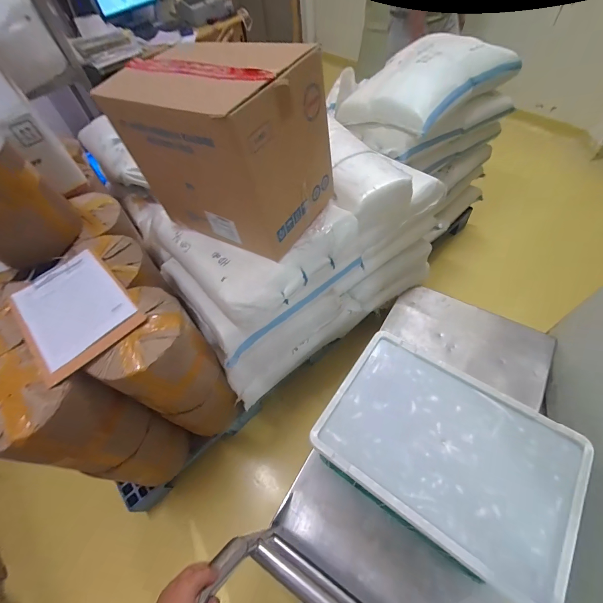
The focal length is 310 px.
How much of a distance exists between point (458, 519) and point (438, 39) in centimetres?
172.5

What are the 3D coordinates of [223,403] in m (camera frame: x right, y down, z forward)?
(-0.277, 0.362, 1.092)

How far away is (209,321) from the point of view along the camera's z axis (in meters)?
0.934

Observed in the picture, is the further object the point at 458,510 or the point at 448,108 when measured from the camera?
the point at 448,108

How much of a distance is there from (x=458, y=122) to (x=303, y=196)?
984 millimetres

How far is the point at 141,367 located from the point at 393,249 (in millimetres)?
942

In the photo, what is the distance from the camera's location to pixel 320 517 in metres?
1.039

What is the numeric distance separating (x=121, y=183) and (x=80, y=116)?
1391 mm

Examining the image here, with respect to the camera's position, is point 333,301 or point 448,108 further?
point 448,108

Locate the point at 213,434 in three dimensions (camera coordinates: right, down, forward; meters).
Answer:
(-0.346, 0.523, 1.214)

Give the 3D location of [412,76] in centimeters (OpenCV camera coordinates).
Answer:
(47.1, -95.6, 130.7)

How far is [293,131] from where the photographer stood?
666 mm

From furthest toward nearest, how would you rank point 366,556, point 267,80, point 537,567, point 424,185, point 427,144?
point 427,144 → point 424,185 → point 366,556 → point 537,567 → point 267,80

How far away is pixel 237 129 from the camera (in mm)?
546

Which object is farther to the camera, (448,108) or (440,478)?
(448,108)

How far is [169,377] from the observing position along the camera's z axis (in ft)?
2.640

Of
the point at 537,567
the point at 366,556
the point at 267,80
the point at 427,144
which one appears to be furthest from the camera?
the point at 427,144

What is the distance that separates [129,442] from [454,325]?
1.311 metres

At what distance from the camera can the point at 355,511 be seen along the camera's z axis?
1.036 meters

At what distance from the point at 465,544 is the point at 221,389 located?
2.562 ft

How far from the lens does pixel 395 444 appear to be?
0.850m

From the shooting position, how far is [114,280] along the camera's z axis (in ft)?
2.572

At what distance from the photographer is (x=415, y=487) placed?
0.783 meters
